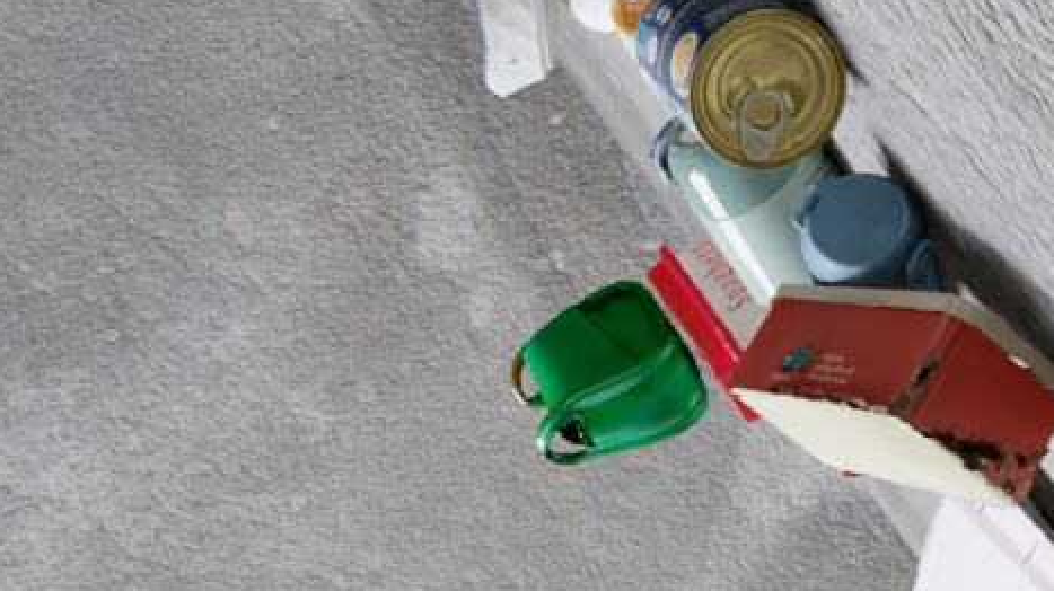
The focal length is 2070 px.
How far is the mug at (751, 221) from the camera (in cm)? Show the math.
Edge pixels: (655, 141), (827, 177)
Physical span ≈ 10.1 cm
Apparent span = sqrt((827 - 655)^2 + (177 - 141)^2) = 176 px
Distance from the camera = focal length * physical span / apparent span = 2070 * 10.1 / 176 = 118.8 cm
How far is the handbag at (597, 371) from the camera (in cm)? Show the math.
Edge pixels: (536, 444), (702, 372)
Physical span ≈ 12.1 cm
Apparent span = sqrt((702 - 536)^2 + (444 - 372)^2) = 181 px
Distance from the camera = focal length * physical span / apparent span = 2070 * 12.1 / 181 = 138.4 cm
